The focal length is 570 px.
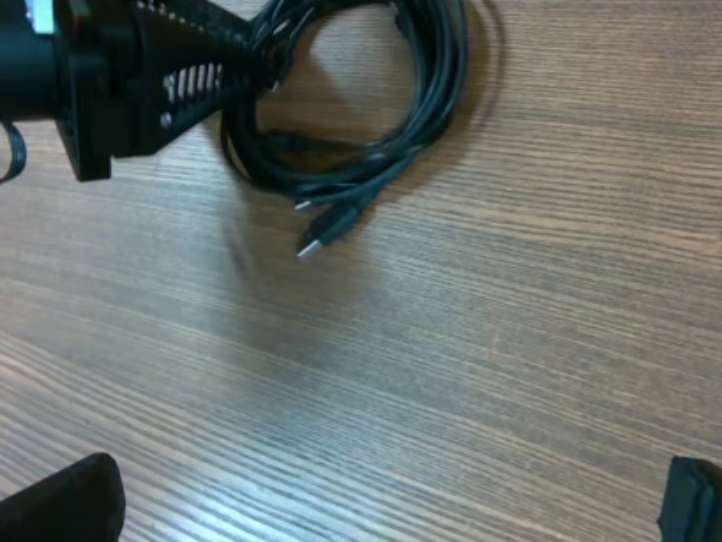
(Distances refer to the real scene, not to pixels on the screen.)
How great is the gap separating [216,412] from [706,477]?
0.273m

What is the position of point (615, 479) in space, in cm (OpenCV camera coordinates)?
(10.2, 8.3, 22.0)

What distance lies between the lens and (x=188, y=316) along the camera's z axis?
0.332 m

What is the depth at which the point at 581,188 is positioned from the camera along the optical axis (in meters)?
0.234

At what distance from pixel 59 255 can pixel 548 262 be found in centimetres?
31.5

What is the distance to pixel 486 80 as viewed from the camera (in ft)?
0.843

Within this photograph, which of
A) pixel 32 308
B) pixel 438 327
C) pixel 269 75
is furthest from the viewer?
pixel 32 308

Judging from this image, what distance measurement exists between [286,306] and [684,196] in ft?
0.627

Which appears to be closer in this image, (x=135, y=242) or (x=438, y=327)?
(x=438, y=327)

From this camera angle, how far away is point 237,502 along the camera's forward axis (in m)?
0.307

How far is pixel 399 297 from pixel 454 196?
0.053 meters

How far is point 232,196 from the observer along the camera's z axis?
322mm

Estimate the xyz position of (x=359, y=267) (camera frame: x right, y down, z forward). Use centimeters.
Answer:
(0.0, -0.2, 28.2)

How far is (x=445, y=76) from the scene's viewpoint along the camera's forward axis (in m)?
0.256

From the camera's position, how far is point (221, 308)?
32.1 cm

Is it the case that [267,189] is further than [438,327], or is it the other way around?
[267,189]

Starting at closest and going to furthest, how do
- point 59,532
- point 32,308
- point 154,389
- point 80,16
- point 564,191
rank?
point 59,532 → point 80,16 → point 564,191 → point 154,389 → point 32,308

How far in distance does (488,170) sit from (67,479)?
0.211 m

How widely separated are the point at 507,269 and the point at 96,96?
0.178 metres

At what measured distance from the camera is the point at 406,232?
0.271m

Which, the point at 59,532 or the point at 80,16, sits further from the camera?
the point at 80,16

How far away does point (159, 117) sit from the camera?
0.263 metres

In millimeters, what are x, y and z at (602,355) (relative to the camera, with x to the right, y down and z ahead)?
(98, 34, 225)
